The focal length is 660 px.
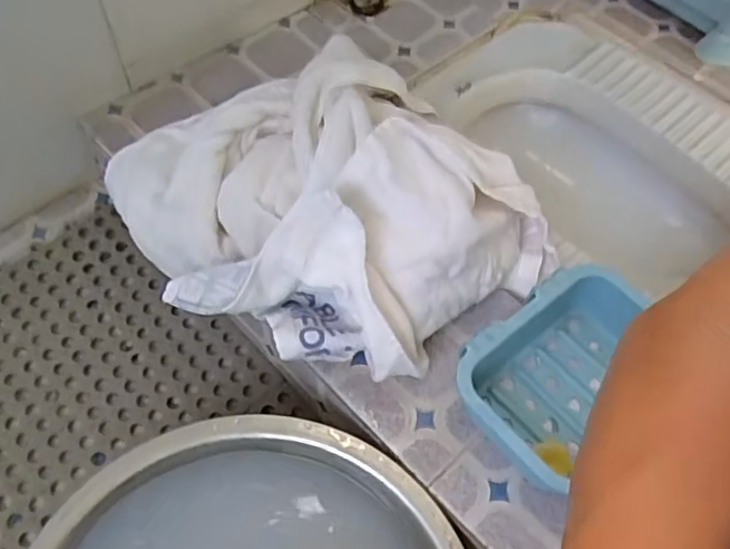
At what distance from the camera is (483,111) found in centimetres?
78.1

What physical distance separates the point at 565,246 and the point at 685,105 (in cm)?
27.1

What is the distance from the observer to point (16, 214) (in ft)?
2.354

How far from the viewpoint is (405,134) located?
0.525m

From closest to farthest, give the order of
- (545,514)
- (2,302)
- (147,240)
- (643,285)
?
1. (545,514)
2. (147,240)
3. (2,302)
4. (643,285)

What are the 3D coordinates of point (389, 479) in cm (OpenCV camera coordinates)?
(1.9, 15.7, 50.0)

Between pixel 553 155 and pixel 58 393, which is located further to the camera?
pixel 553 155

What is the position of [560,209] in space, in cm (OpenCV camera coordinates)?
(23.0, -7.7, 77.5)

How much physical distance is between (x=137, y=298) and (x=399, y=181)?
328 mm

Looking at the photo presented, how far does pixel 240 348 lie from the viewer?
0.655 metres

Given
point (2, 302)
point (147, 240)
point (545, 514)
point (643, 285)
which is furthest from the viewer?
point (643, 285)

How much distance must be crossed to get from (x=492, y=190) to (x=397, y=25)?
0.345m

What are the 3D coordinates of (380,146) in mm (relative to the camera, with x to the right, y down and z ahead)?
(12, -98, 508)

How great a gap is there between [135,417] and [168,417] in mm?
30

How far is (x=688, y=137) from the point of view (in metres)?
0.730

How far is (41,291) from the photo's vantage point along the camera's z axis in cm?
68.2

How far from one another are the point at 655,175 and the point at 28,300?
69.4 cm

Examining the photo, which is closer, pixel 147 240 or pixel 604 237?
pixel 147 240

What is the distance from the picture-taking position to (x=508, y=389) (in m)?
0.550

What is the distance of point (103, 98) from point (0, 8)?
12.8 centimetres

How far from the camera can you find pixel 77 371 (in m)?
0.640

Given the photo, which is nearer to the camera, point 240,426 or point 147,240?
point 240,426

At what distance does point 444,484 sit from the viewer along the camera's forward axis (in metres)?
0.493
